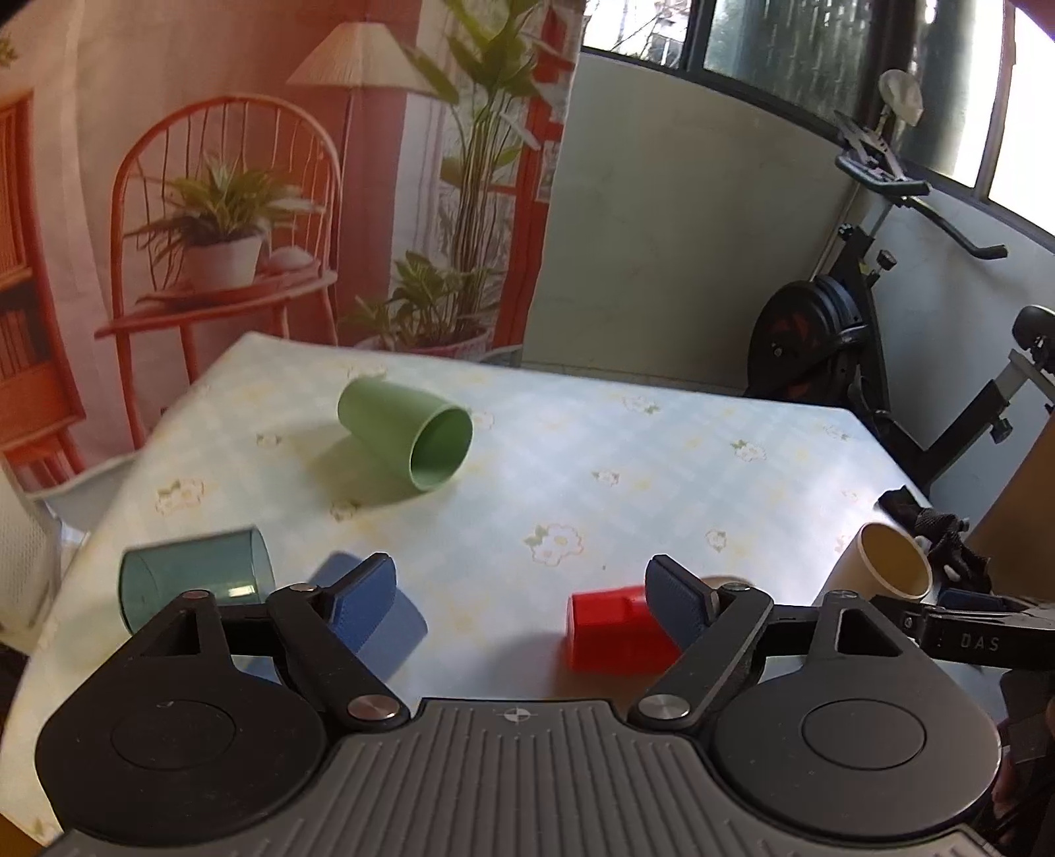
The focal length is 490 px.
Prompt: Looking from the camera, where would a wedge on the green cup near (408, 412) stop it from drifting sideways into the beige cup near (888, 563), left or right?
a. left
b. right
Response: b. right

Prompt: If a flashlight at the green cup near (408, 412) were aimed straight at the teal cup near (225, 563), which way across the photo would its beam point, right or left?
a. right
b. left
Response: b. left

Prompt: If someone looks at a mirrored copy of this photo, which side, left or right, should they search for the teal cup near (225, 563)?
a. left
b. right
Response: b. right

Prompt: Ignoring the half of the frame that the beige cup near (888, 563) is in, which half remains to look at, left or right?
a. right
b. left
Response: b. left

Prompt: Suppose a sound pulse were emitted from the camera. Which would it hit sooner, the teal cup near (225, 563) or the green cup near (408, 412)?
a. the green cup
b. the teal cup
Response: b. the teal cup

